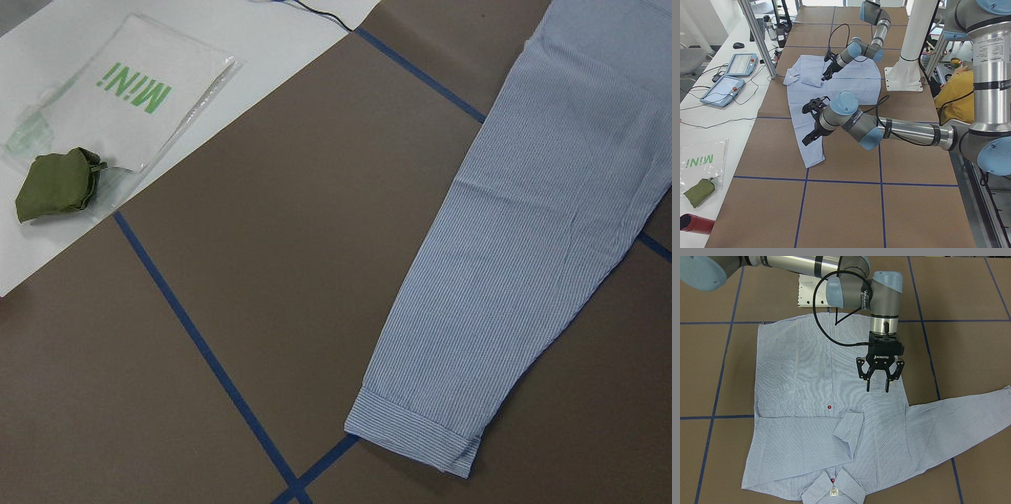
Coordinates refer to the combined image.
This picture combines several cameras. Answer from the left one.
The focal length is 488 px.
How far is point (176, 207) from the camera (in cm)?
60.0
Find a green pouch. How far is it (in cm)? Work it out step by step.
Pixel: (58, 184)
Endpoints: (19, 191), (99, 175)
Size in pixels = √((99 - 19)² + (191 - 175)²) = 82 px
Real size ≈ 12.6 cm
Distance from the camera = focal length · real size / size in pixels = 488 · 12.6 / 82 = 75.0 cm
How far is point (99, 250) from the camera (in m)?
0.597
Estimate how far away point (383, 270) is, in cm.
51.1
